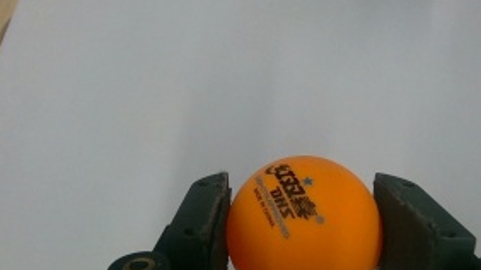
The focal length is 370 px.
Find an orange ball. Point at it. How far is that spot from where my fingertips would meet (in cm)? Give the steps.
Where the fingertips would meet: pixel (301, 204), depth ≈ 11.4 cm
Orange ball: pixel (302, 219), depth ≈ 7.5 cm
Forward = object depth − fingertip depth = 7.5 − 11.4 = -3.9 cm
Right of the fingertips ≈ -0.3 cm
Down from the fingertips ≈ 0.1 cm
Distance = √(forward² + right² + down²) = √((-3.9)² + (-0.3)² + 0.1²) = 3.9 cm
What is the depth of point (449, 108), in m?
0.25
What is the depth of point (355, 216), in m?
0.08
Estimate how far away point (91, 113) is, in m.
0.31
